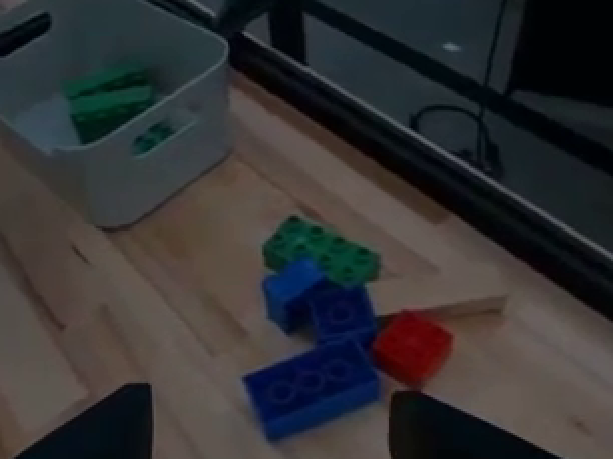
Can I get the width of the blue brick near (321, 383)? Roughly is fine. 4 centimeters.
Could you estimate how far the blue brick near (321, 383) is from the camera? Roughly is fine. 34 centimeters.
